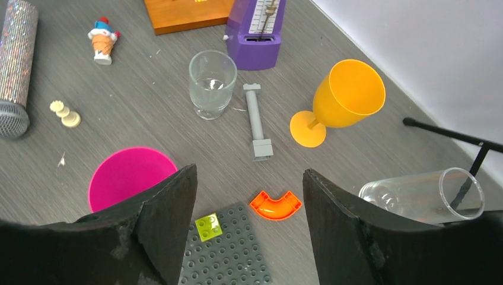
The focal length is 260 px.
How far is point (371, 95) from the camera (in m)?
0.364
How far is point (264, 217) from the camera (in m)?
0.413
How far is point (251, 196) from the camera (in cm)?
43.1
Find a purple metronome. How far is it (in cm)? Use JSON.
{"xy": [252, 37], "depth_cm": 45.6}
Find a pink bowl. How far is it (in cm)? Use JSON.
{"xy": [139, 166], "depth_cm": 28.5}
